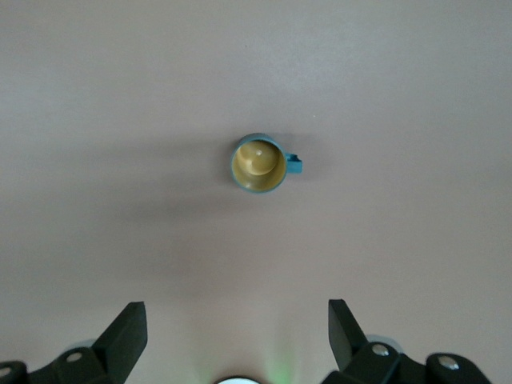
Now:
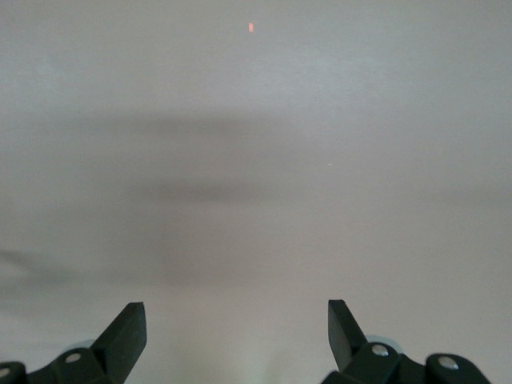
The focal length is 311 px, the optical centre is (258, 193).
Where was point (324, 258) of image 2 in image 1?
[319, 210]
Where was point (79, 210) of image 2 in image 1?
[84, 186]
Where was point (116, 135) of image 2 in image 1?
[111, 110]
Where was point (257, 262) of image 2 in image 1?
[256, 220]
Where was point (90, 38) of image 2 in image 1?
[77, 19]
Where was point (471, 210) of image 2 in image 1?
[456, 148]
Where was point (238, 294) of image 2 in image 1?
[241, 254]
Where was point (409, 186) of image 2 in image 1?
[392, 130]
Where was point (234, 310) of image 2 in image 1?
[239, 270]
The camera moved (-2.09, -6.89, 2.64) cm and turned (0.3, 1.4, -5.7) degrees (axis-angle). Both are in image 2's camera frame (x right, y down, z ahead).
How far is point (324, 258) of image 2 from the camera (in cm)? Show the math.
In image 1: (319, 210)
Lens distortion: small
Corrected for the turn = (319, 210) rotated by (-0.3, -1.4, 5.7) degrees = (309, 217)
Disparity in y = 217 - 258 = -41 px
Pixels from centre = 217 - 193 = 24 px
Depth = (focal length * move down - pixels from centre * move ahead) / disparity = (311 * (-6.89) - 24 * 2.64) / (-41) = (-2142.79 - 63.36) / (-41) = -2206.15 / (-41) = 53.8 cm
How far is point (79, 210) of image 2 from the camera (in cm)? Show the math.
In image 1: (84, 186)
Lens distortion: small
Corrected for the turn = (84, 186) rotated by (-0.3, -1.4, 5.7) degrees = (75, 170)
Disparity in y = 170 - 210 = -40 px
Pixels from centre = 170 - 193 = -23 px
Depth = (focal length * move down - pixels from centre * move ahead) / disparity = (311 * (-6.89) - (-23) * 2.64) / (-40) = (-2142.79 - (-60.72)) / (-40) = -2082.07 / (-40) = 52.1 cm
